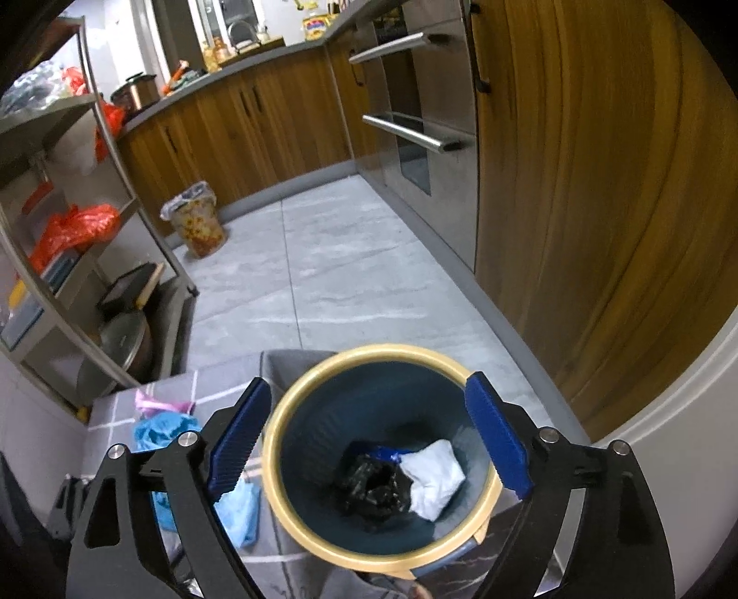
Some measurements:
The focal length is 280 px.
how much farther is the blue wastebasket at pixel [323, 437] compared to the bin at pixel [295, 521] Roughly 0.151 m farther from the camera.
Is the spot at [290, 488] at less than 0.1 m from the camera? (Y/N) N
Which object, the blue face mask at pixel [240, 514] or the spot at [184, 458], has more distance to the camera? The blue face mask at pixel [240, 514] is deeper.
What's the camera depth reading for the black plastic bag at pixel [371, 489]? I'd estimate 0.342 m.
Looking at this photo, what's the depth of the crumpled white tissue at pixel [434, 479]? The camera is 0.354 m from the crumpled white tissue at pixel [434, 479].
